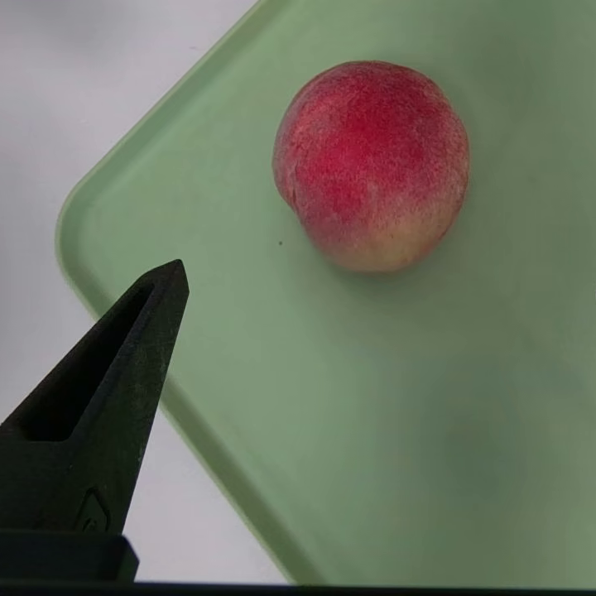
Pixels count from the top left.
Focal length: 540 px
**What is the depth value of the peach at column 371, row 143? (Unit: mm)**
167

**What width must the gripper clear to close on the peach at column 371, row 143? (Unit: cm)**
6.4

